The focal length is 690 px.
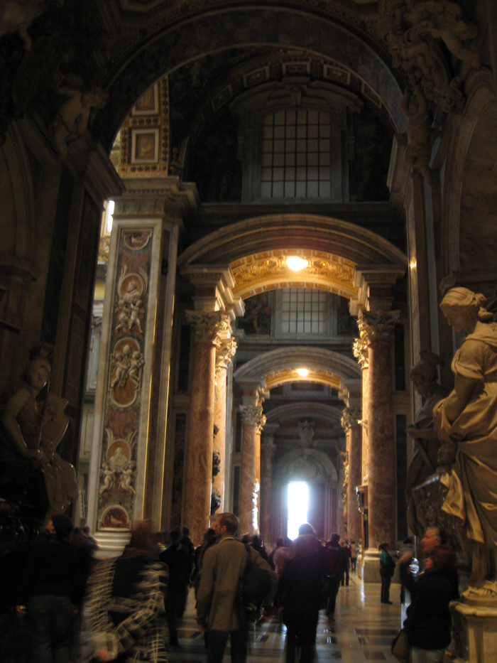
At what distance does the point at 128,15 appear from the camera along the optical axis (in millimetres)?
9266

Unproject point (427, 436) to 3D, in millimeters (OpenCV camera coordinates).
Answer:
(1826, 1075, 7020)

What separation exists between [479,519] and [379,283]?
1029cm

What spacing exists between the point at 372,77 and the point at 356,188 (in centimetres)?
604

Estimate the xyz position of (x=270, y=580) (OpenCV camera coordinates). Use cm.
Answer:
(14, 153, 421)

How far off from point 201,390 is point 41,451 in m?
8.16

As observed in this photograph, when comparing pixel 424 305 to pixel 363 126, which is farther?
pixel 363 126

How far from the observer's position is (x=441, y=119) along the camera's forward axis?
7.87 m

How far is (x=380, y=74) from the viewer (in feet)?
31.5

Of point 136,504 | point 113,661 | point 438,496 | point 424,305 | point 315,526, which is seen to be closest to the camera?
point 113,661

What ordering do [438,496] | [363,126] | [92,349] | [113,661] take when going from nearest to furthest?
[113,661], [438,496], [363,126], [92,349]

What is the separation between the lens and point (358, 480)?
22203 mm

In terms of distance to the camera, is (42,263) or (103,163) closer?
(42,263)

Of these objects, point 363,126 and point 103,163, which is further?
point 363,126

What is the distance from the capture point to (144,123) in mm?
14188

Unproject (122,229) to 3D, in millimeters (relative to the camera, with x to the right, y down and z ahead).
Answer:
(-2531, -2039, 13781)

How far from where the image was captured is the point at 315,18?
9555 millimetres

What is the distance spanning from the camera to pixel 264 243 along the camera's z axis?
49.6ft

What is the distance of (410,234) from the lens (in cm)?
941

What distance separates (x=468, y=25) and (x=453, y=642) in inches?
211

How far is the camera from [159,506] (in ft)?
41.5

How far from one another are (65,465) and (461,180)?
5166 mm

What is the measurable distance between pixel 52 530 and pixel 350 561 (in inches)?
756
